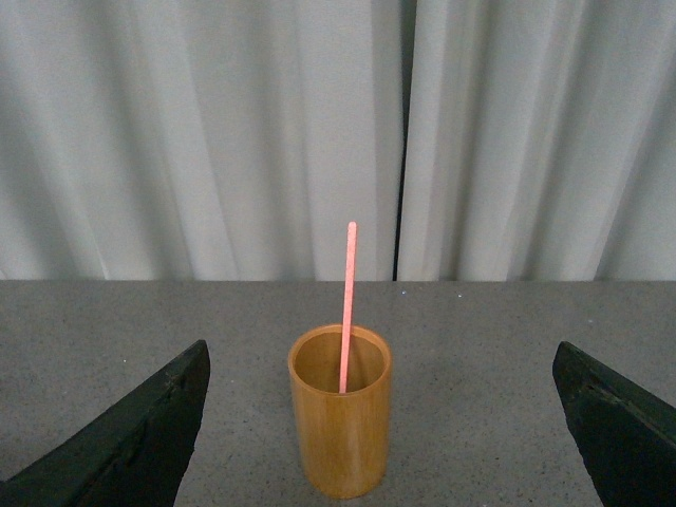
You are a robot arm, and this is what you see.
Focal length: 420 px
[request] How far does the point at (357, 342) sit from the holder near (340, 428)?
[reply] 7.3cm
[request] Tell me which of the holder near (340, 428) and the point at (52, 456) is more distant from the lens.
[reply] The holder near (340, 428)
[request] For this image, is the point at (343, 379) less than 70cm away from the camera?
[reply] Yes
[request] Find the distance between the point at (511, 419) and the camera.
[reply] 42.1cm
